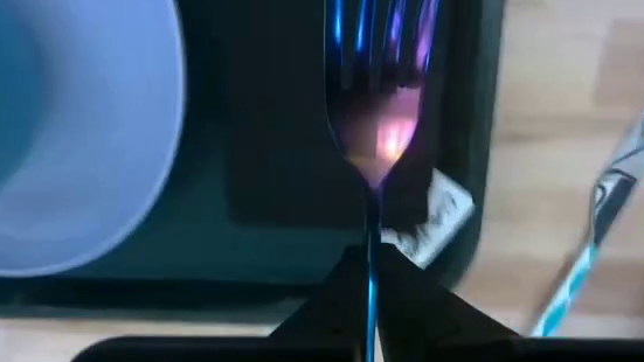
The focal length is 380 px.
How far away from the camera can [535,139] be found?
0.690 feet

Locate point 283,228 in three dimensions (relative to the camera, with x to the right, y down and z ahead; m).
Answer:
(-0.025, 0.030, 0.243)

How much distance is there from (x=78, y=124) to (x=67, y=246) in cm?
7.4

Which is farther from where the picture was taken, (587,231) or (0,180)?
(0,180)

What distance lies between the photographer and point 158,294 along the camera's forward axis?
0.26 m

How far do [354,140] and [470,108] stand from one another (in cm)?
10.8

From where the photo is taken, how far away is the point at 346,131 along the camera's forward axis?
0.362 ft

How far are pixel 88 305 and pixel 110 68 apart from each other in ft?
0.52

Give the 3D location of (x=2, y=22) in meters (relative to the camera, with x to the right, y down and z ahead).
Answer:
(-0.177, -0.088, 0.217)

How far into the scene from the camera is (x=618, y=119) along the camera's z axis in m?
0.20

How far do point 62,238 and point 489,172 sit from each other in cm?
25.7

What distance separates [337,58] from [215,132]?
0.14 meters

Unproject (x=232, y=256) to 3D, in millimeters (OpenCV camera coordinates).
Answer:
(-60, 50, 253)

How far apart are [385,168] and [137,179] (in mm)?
158

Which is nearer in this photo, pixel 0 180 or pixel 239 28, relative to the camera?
pixel 239 28

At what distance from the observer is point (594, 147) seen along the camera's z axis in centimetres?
20.8

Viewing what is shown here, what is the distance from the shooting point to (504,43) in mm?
197

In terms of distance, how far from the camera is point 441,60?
0.633ft

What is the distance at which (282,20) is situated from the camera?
0.20 m

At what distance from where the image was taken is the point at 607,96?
0.655 feet

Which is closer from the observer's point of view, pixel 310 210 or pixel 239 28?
pixel 239 28

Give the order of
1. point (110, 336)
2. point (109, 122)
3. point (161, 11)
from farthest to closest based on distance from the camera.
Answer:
1. point (110, 336)
2. point (109, 122)
3. point (161, 11)

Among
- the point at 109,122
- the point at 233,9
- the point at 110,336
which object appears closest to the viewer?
the point at 233,9
